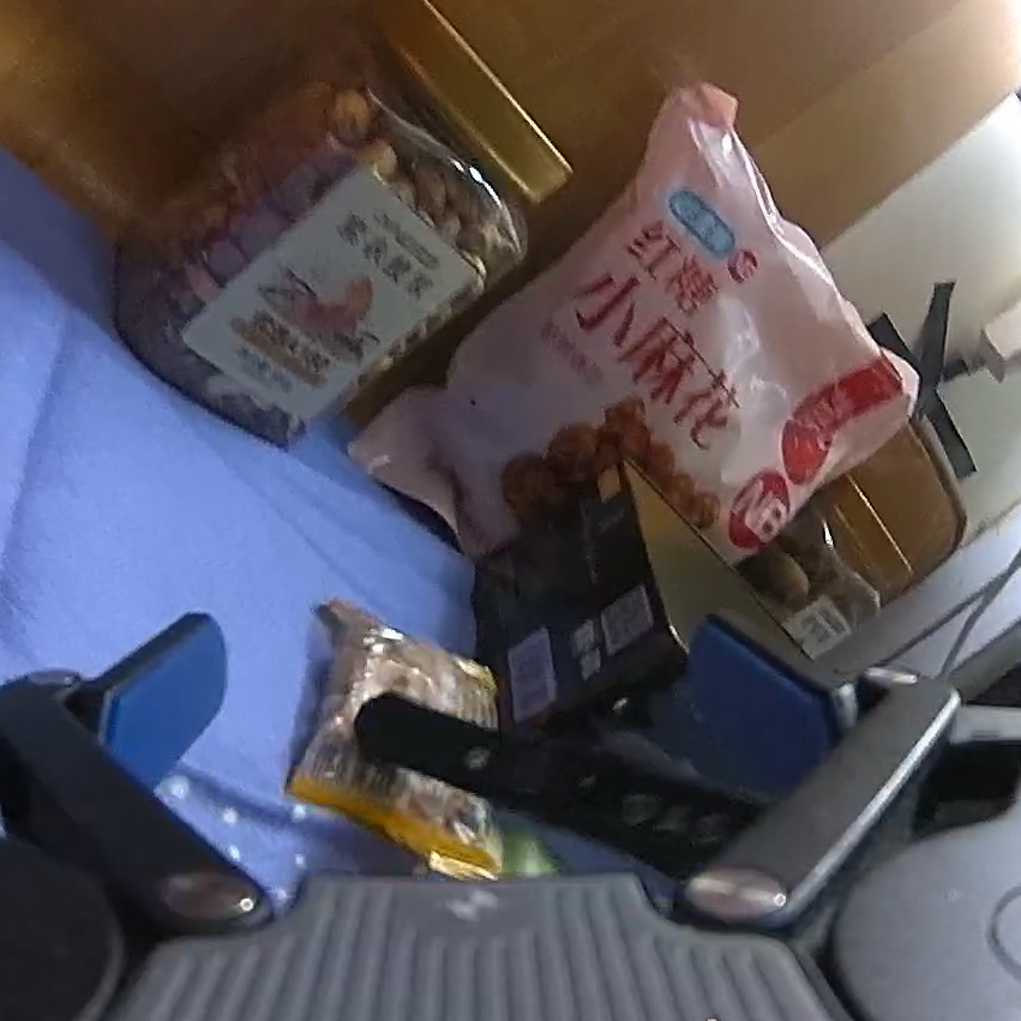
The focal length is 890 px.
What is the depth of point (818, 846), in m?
0.06
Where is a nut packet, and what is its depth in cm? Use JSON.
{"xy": [426, 815], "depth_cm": 22.2}
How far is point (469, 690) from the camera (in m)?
0.28
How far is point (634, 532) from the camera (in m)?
0.33
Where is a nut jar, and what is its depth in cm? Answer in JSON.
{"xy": [373, 192], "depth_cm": 27.5}
